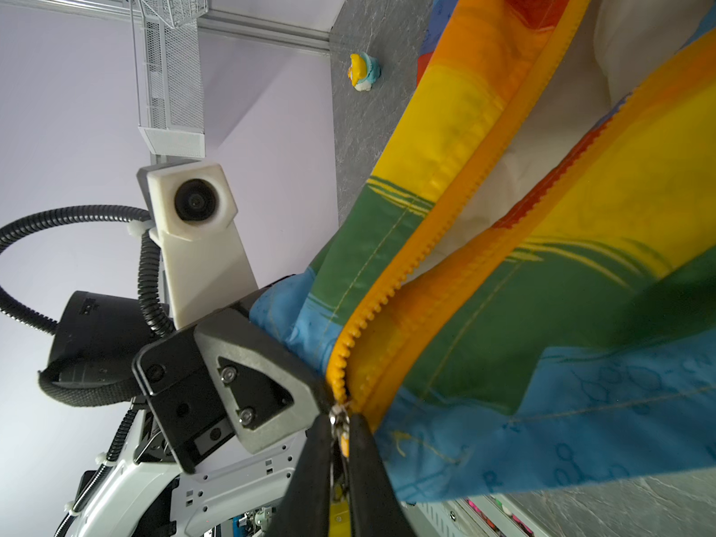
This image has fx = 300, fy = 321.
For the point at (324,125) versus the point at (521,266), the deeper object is the point at (324,125).
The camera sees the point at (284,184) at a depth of 28 in.
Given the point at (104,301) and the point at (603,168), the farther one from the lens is the point at (104,301).
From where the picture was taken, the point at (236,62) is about 26 in away.
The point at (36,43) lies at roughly 20 in from the camera.
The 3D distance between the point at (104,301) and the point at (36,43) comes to 27 in.
